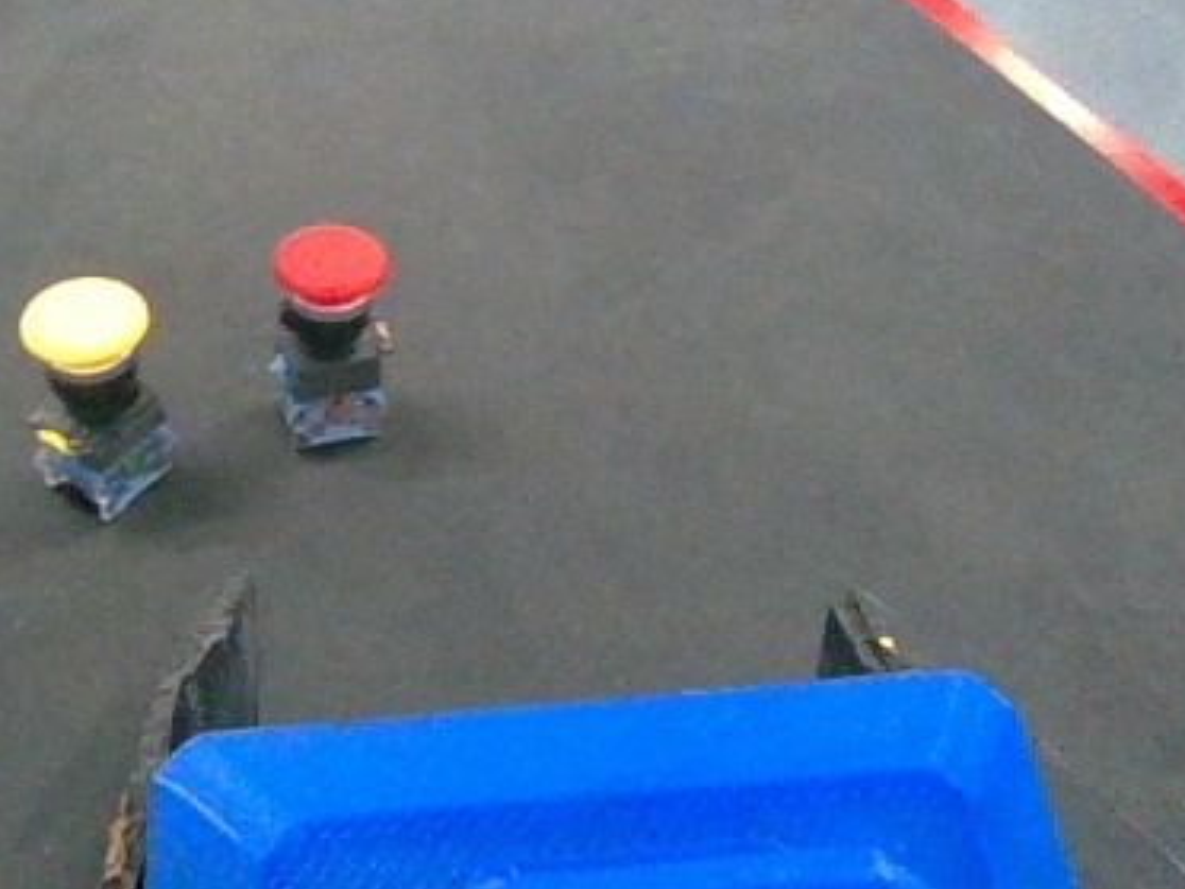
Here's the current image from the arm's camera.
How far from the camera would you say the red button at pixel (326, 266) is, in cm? I'd say 43.2cm.
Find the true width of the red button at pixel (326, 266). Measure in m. 0.037m wide.
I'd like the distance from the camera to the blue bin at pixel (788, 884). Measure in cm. Estimated at 6.1cm.
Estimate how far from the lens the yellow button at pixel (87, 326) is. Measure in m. Roughly 0.403m.
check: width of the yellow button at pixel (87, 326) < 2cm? no
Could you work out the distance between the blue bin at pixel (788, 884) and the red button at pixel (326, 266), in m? Roughly 0.379m.
